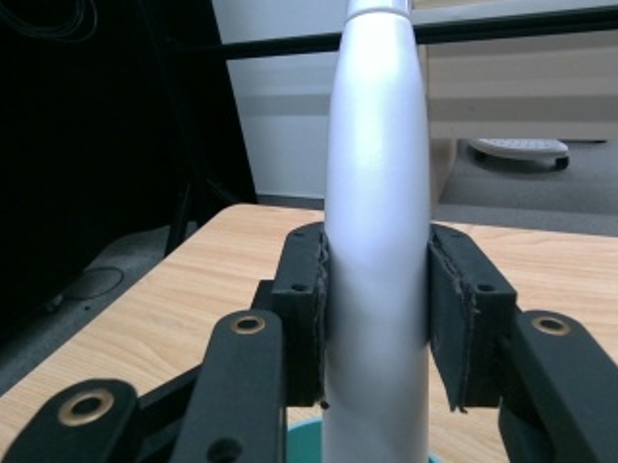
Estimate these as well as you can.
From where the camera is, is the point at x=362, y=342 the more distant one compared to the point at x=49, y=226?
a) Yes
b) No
b
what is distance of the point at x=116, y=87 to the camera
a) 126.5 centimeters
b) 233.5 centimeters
a
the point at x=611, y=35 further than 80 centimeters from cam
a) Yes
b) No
a
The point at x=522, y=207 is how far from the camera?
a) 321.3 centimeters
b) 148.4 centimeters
b
